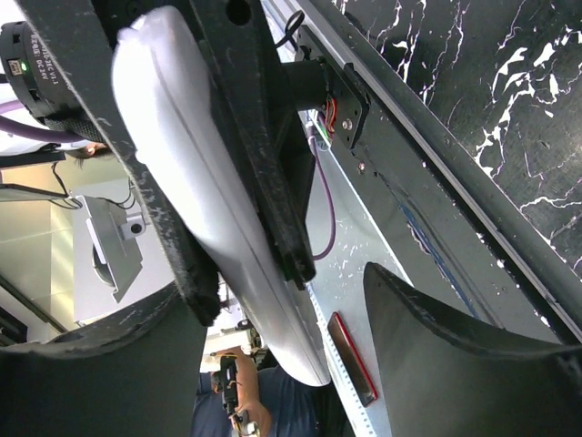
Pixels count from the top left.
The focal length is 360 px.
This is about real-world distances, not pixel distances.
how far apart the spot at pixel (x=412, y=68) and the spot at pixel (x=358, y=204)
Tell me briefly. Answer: I get 19.1 cm.
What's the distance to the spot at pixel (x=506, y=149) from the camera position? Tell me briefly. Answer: It's about 25.7 cm away.
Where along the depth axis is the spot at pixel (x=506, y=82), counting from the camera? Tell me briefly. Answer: It's 24.6 cm away.
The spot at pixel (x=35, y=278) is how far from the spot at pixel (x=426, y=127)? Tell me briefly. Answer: Best guess: 407.6 cm.
